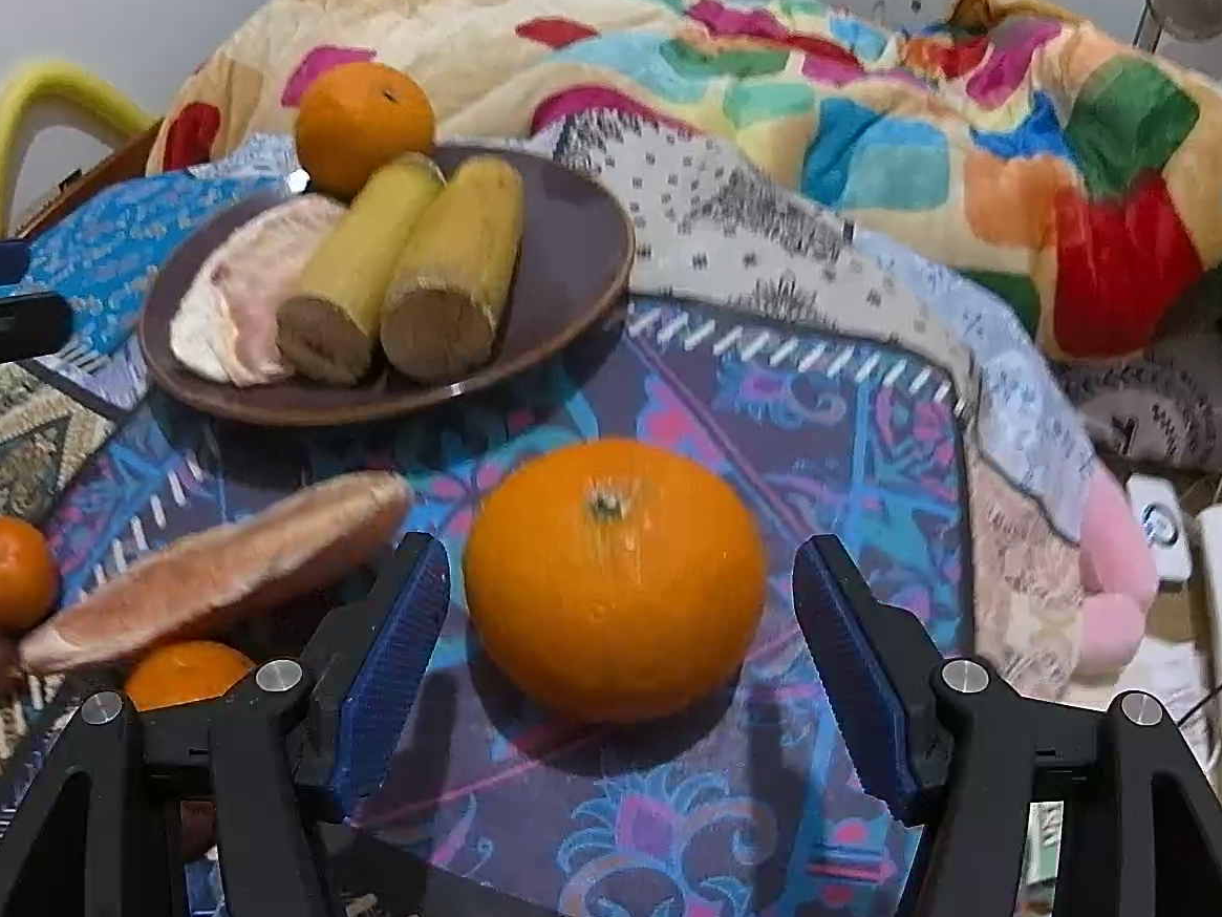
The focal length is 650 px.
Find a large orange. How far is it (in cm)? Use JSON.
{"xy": [616, 576], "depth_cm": 11.3}
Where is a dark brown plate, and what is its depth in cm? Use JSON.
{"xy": [574, 251], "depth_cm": 23.6}
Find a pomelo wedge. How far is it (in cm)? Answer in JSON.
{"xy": [217, 314], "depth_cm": 19.0}
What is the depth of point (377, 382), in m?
0.191
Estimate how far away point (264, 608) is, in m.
0.123
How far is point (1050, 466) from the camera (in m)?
0.359
